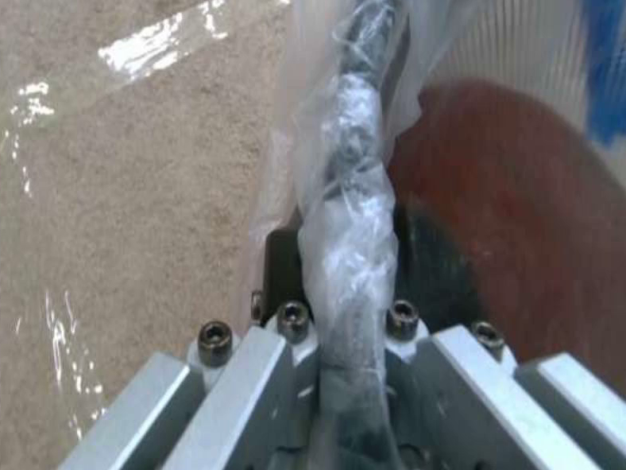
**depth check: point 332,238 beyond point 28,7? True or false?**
False.

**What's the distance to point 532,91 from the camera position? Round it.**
20 cm.

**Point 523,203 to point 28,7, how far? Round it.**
45 cm.

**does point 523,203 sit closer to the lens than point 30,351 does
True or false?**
True.

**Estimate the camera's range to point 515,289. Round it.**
22 cm.

